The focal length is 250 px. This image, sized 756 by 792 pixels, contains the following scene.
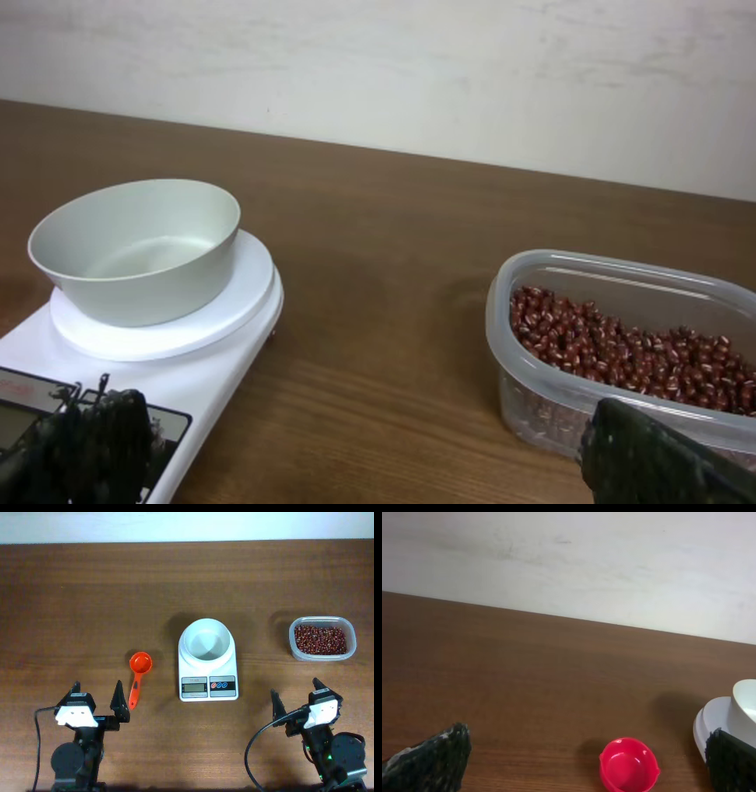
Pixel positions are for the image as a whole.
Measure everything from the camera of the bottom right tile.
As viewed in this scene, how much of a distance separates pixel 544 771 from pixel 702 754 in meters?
0.188

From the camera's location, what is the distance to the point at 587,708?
1.144 ft

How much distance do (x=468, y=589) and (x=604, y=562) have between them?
0.324 meters

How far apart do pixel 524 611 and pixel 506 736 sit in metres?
0.369

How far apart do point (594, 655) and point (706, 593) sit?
1.099ft

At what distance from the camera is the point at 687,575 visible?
561 mm

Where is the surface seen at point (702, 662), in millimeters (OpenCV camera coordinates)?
(281, 22, 507)

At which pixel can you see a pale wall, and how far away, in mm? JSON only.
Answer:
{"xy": [592, 565], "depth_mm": 570}

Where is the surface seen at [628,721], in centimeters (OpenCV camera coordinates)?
(8.0, 9.4, 33.6)

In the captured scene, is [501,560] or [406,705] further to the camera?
[501,560]

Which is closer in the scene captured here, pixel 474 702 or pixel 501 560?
pixel 474 702

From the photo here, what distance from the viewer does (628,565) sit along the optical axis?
22.15 inches

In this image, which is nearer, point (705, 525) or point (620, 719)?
point (620, 719)

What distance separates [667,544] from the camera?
53.4 centimetres

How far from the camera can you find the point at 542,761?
0.896ft

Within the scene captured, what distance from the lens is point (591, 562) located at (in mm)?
568

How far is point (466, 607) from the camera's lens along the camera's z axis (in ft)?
1.930

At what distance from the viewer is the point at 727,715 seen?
30.9cm
